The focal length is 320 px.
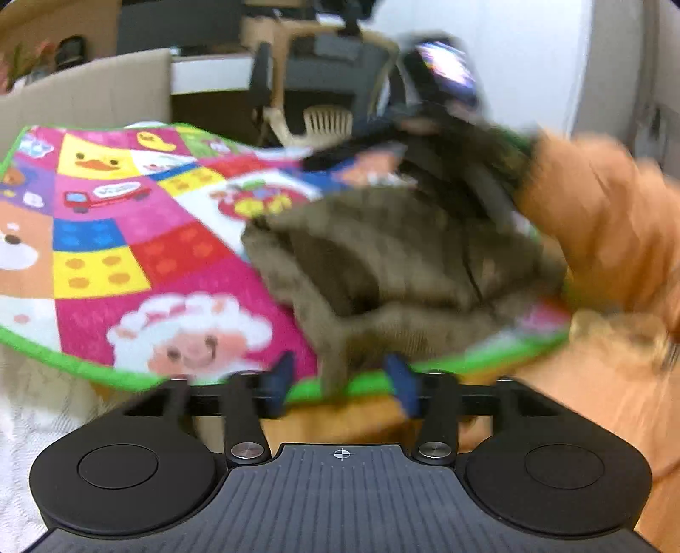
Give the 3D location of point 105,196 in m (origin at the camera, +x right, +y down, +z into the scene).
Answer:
(-0.380, -0.137, 0.392)

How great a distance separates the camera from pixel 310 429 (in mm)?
176

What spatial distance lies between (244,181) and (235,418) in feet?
1.53

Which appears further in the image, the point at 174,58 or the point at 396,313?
the point at 174,58

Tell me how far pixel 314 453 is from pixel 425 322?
189 millimetres

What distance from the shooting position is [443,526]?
39 mm

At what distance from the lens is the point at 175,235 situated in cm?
33.1

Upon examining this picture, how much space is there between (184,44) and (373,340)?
1.77 meters

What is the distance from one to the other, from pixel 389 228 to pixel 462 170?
88 millimetres

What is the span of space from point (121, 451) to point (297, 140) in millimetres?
1178

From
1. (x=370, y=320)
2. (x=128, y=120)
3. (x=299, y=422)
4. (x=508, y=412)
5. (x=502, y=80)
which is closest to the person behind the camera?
(x=508, y=412)

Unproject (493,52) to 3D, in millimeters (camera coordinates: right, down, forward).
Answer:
(471, -706, 701)

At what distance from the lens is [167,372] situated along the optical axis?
0.17 meters

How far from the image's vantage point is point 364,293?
0.25 metres

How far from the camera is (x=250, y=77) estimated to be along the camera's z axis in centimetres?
88.3

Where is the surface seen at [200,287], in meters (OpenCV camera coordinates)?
(-0.126, 0.005, 0.265)

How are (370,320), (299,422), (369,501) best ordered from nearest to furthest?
(369,501), (299,422), (370,320)

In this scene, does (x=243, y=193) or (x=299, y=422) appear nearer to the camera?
(x=299, y=422)

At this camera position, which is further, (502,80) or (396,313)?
(502,80)

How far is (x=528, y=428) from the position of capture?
0.06 m

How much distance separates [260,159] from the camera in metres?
0.58

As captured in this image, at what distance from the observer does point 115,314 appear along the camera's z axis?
200 mm

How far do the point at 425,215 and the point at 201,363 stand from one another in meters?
0.24
